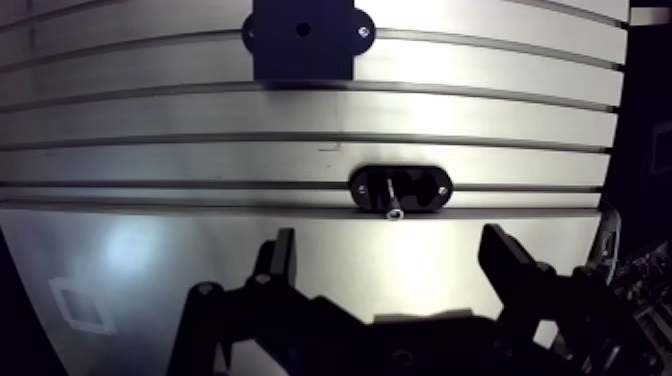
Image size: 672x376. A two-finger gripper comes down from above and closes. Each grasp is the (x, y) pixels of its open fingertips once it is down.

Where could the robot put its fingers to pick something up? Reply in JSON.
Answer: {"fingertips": [[406, 180], [411, 214]]}

